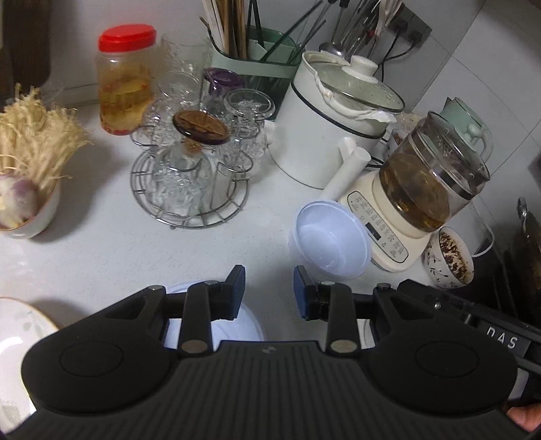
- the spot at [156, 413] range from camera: 3.5 cm
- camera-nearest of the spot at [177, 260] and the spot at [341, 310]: the spot at [341, 310]
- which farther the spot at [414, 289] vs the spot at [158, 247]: the spot at [158, 247]
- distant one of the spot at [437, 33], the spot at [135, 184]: the spot at [437, 33]
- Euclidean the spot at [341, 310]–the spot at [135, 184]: 31.8 cm
